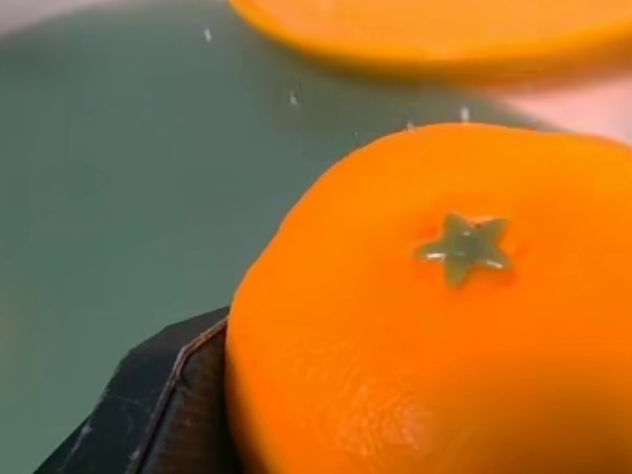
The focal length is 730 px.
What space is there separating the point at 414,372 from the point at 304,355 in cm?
1.2

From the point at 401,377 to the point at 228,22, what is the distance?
243 millimetres

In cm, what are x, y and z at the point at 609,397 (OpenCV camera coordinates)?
(2.8, 1.5, 6.6)

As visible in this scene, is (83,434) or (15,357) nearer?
(83,434)

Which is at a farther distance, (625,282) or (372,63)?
(372,63)

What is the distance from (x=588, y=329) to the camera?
69 millimetres

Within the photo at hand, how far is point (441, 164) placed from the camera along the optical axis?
0.299ft

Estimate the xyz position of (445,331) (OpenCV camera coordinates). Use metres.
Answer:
(0.013, 0.010, 0.073)

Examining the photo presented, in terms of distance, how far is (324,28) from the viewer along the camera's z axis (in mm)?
263

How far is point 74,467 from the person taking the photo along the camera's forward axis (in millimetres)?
65

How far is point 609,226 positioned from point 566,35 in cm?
14.0

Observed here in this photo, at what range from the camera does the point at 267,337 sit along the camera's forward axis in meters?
0.081

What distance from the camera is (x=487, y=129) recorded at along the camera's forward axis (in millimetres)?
96

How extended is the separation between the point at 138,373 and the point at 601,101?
0.552 ft

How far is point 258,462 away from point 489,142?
0.158 feet

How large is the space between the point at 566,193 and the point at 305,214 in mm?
32

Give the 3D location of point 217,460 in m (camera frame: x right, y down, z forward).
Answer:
(-0.011, 0.025, 0.082)

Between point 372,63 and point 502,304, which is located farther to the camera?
point 372,63

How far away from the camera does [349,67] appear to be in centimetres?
23.3

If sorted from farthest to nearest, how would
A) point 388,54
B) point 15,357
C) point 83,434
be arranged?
point 388,54
point 15,357
point 83,434

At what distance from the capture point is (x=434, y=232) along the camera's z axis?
0.270ft

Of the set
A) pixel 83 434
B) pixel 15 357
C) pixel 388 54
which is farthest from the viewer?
pixel 388 54

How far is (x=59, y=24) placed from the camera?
32.0 cm
